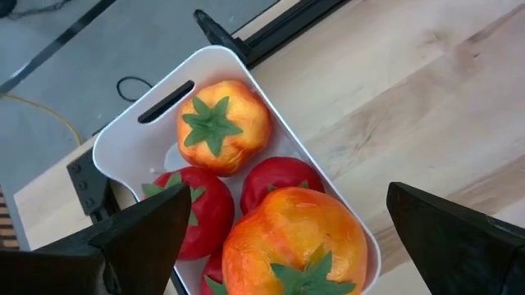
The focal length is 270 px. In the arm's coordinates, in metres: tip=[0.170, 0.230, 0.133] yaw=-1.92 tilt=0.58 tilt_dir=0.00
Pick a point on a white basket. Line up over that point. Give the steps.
White basket: at (135, 150)
Going straight down, the gripper lands at: (297, 197)
Error right in the picture ≈ -0.148 m
Error up in the picture ≈ 0.043 m
Picture right, in the arm's axes = (cos(yaw), sin(yaw)) = (cos(-1.92), sin(-1.92)) = (-0.342, -0.940)
Picture up, in the arm's axes = (-sin(yaw), cos(yaw)) = (0.940, -0.342)
Move = error right × picture right + error up × picture up = -0.148 × (-0.342, -0.940) + 0.043 × (0.940, -0.342) = (0.091, 0.124) m
New position = tip + move = (0.170, 0.230) + (0.091, 0.124) = (0.261, 0.354) m
Distance to move = √(0.091² + 0.124²) = 0.154 m
Lined up to begin with (within 0.02 m)? 0.154 ≥ 0.02, so no
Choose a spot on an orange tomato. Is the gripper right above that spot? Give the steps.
Orange tomato: at (223, 118)
Going straight down, the gripper lands at: (297, 197)
Error right in the picture ≈ -0.058 m
Error up in the picture ≈ 0.059 m
Picture right, in the arm's axes = (cos(yaw), sin(yaw)) = (cos(-1.92), sin(-1.92)) = (-0.342, -0.940)
Picture up, in the arm's axes = (-sin(yaw), cos(yaw)) = (0.940, -0.342)
Move = error right × picture right + error up × picture up = -0.058 × (-0.342, -0.940) + 0.059 × (0.940, -0.342) = (0.075, 0.034) m
New position = tip + move = (0.170, 0.230) + (0.075, 0.034) = (0.245, 0.264) m
Distance to move = √(0.075² + 0.034²) = 0.082 m
Lined up (within 0.02 m)? 0.082 ≥ 0.02, so no
